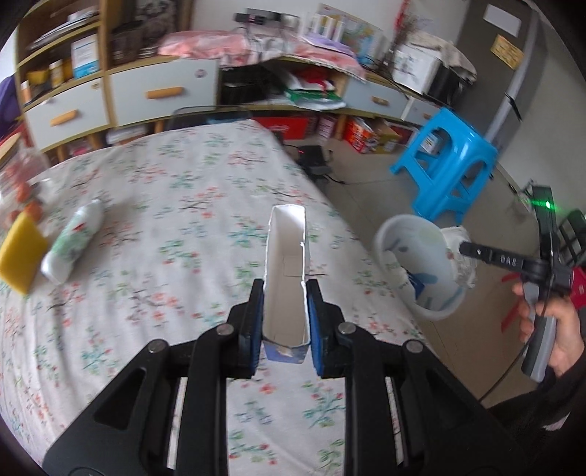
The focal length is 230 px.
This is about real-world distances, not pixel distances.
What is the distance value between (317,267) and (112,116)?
792 millimetres

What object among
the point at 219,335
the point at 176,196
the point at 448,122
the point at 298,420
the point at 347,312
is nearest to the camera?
the point at 219,335

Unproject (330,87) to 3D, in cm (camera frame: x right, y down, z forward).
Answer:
(20.1, -62.6, 82.8)

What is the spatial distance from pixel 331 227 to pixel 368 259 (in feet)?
0.206

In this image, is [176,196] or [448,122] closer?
[176,196]

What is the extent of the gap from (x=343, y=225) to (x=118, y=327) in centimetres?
28.9

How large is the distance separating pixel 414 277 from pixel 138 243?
484mm

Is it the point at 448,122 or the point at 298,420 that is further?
the point at 448,122

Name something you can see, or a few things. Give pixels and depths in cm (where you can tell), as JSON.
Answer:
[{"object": "floral-clothed table", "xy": [176, 190], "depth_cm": 27.0}, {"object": "green-and-white bottle", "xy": [73, 242]}, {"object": "tall white carton", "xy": [286, 256], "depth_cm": 12.2}, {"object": "yellow sponge", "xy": [20, 256]}, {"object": "bin", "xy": [407, 234], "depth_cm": 38.0}]

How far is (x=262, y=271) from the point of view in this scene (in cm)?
22.7

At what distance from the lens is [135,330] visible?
160 mm

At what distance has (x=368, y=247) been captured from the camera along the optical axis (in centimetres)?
70.3

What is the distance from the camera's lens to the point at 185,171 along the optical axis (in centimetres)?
29.4

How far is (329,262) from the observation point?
248mm

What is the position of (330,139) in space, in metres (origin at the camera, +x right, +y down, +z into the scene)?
(0.242, -0.478, 1.100)

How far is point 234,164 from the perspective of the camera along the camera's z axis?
32.2 cm

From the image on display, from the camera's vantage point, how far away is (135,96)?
0.509 metres

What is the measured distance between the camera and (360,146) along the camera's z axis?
1.052 m
